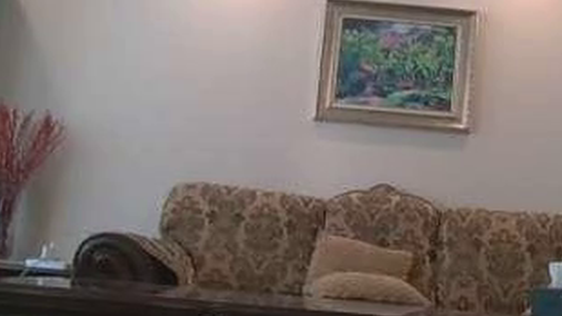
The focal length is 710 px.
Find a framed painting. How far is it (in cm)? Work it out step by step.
Pixel: (395, 59)
Edge pixels: (322, 59), (471, 71)
Size in the image = sqrt((471 - 322)^2 + (71 - 59)^2) = 149 px
Actual size ≈ 77.5 cm
Distance = focal length * actual size / size in the image = 710 * 77.5 / 149 = 369.3 cm
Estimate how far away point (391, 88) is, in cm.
369.4
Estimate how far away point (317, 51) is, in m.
3.732
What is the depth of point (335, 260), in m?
3.142
